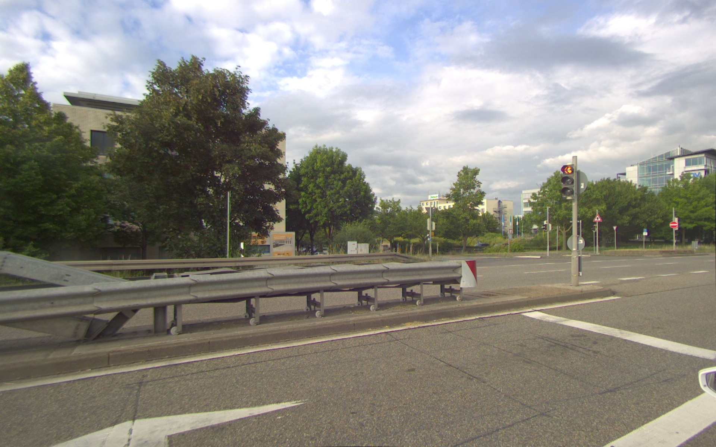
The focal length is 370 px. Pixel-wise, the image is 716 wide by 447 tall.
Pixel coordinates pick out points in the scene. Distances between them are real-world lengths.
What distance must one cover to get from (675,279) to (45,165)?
28.0 m

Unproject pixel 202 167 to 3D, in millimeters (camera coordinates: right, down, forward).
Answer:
(-7679, -2757, 17776)

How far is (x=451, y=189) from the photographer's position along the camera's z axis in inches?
2217

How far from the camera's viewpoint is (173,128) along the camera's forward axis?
45.6 feet

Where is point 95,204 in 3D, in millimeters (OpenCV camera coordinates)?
(-15437, -1223, 21367)

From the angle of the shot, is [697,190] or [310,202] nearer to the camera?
[310,202]

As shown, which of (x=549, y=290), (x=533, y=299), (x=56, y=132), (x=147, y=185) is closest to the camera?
(x=533, y=299)

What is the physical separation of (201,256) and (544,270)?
44.1 ft

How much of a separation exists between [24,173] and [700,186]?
9178 centimetres

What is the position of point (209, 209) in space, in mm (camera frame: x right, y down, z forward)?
(-6752, -737, 16432)

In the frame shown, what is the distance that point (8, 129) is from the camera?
1883 cm

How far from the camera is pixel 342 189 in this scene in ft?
134

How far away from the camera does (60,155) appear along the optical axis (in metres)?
19.7

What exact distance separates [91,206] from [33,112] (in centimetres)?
547

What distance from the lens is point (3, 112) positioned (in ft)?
62.8

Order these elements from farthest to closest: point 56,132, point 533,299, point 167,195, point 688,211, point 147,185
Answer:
1. point 688,211
2. point 56,132
3. point 167,195
4. point 147,185
5. point 533,299

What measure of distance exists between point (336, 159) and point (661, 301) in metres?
36.9

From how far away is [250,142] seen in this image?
15.8 metres

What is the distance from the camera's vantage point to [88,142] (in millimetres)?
33456

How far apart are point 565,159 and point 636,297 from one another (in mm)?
3526

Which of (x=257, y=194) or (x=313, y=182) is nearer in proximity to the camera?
(x=257, y=194)

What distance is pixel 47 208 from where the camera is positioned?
19500 mm
